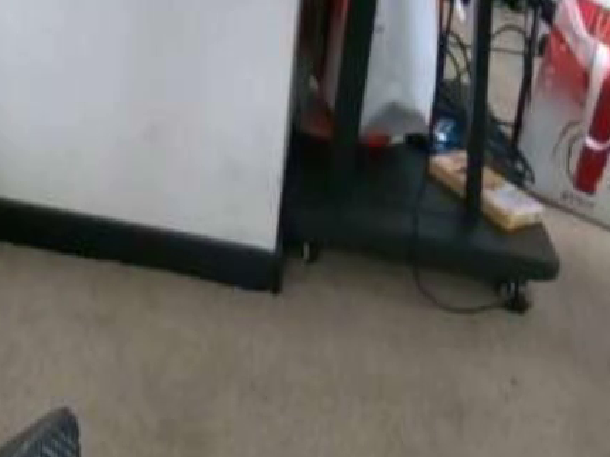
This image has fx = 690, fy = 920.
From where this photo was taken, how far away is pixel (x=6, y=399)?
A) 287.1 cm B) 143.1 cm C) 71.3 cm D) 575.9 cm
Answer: C) 71.3 cm
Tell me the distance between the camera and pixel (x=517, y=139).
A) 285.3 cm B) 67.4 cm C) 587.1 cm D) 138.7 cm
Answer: D) 138.7 cm
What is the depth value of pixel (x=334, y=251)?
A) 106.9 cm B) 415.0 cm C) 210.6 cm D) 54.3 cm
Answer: A) 106.9 cm
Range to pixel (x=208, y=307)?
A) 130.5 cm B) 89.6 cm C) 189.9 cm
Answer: B) 89.6 cm
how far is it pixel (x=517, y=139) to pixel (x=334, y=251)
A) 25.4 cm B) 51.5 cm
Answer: B) 51.5 cm
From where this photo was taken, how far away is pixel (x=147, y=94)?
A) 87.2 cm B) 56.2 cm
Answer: A) 87.2 cm
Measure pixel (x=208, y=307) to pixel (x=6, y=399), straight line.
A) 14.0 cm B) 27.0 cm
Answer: B) 27.0 cm
